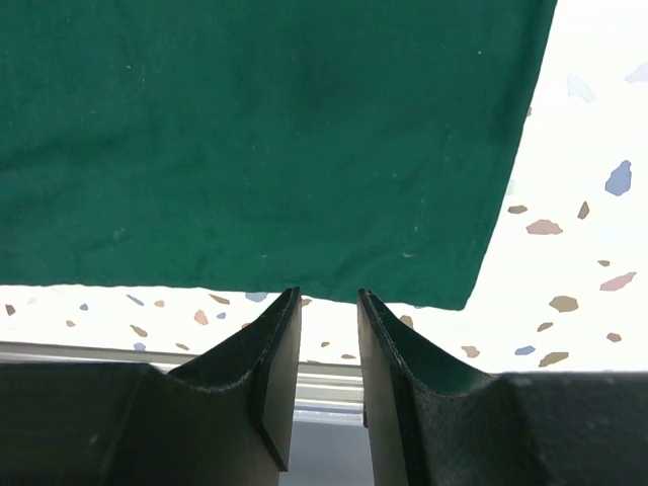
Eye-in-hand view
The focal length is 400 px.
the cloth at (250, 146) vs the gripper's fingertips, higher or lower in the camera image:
higher
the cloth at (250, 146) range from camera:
21.1 cm
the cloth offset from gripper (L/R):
left: 4.2 cm
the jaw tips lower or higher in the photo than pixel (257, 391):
higher
